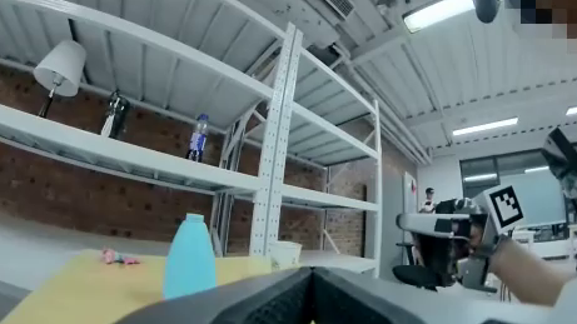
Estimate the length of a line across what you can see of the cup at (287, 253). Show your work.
Actual size ≈ 7.3 cm
Edges: (269, 253), (301, 253)
Size in pixels = 301 - 269 = 32 px
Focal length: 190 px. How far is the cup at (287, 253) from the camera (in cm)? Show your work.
Distance = focal length × actual size / size in pixels = 190 × 7.3 / 32 = 43.3 cm
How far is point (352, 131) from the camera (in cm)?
260.7
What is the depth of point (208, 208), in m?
1.145
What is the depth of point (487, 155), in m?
3.693
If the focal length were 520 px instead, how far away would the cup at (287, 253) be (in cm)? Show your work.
Distance = focal length × actual size / size in pixels = 520 × 7.3 / 32 = 118.6 cm
